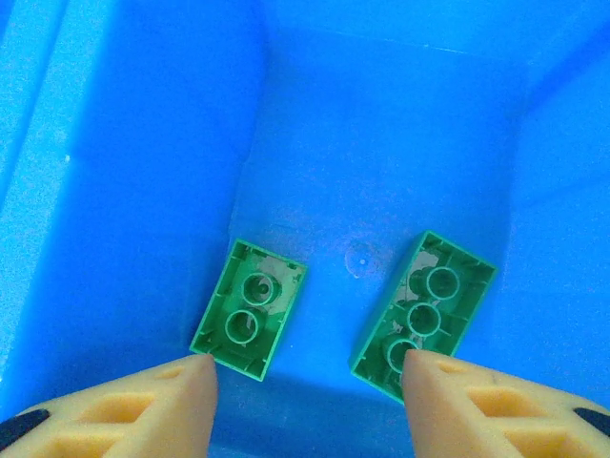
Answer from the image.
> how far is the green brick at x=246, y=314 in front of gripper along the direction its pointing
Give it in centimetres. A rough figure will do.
Close to 6 centimeters.
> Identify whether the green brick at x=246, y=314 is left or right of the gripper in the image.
That's left.
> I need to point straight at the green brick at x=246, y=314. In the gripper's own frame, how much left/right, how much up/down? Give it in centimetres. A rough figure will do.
Move the gripper 3 centimeters to the left and 3 centimeters down.
